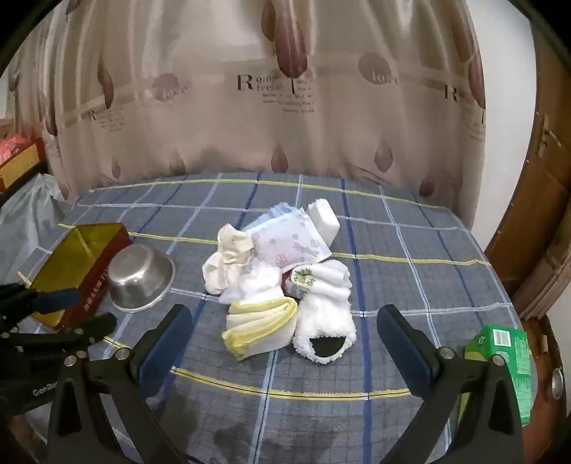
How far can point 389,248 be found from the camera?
356 millimetres

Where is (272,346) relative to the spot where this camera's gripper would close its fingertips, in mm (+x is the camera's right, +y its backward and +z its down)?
(-13, -72, 67)

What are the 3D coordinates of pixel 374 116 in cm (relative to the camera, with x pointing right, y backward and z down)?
(21.1, -42.0, -29.2)

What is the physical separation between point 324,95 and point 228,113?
0.746ft

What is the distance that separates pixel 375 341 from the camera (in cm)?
22.3

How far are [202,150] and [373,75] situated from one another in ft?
1.50

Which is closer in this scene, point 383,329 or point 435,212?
point 383,329

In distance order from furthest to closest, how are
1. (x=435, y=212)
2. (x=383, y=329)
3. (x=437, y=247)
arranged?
(x=435, y=212)
(x=437, y=247)
(x=383, y=329)

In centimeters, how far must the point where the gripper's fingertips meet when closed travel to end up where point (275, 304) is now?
6.8

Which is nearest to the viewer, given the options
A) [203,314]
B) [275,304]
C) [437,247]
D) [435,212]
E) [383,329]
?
[383,329]

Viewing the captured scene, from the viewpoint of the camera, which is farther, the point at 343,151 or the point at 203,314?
the point at 343,151

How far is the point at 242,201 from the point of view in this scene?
0.46 meters

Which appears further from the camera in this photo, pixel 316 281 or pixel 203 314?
pixel 203 314

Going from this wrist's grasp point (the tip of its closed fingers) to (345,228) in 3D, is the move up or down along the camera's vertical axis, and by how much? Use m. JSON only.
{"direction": "up", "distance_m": 0.061}

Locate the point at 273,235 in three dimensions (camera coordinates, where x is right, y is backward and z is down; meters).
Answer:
(-0.014, -0.293, -0.009)

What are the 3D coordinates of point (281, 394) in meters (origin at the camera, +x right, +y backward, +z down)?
(-0.003, -0.180, 0.150)

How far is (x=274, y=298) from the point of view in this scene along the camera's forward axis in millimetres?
212

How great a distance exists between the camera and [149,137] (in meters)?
0.48

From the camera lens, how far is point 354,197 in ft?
1.58

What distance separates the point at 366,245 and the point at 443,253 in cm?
16.5

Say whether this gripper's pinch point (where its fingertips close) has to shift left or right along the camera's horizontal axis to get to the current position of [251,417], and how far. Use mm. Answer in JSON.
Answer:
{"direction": "left", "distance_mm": 32}

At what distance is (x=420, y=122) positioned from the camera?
0.40 metres

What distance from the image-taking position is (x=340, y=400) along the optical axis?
0.17 metres

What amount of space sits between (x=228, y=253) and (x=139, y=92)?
52.2 centimetres

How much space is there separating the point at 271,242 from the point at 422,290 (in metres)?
0.24

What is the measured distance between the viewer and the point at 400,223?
41.7cm

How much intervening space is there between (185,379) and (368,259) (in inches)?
12.12
